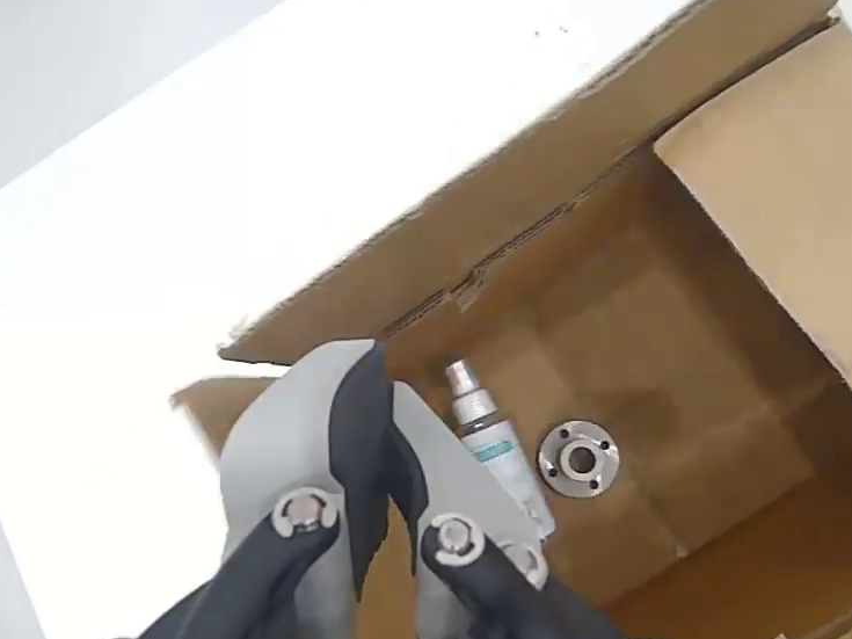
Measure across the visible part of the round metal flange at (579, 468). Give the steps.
True span: about 5.6 cm
Edges: (579, 420), (579, 496)
Apparent span = 496 - 420 = 76 px
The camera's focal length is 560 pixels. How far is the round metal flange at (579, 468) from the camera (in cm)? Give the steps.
Distance from the camera = focal length * true span / apparent span = 560 * 5.6 / 76 = 41.3 cm
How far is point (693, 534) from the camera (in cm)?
39.1
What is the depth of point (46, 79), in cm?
123.0
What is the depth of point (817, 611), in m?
0.251
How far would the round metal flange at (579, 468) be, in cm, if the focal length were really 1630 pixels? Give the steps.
Distance from the camera = focal length * true span / apparent span = 1630 * 5.6 / 76 = 120.1 cm
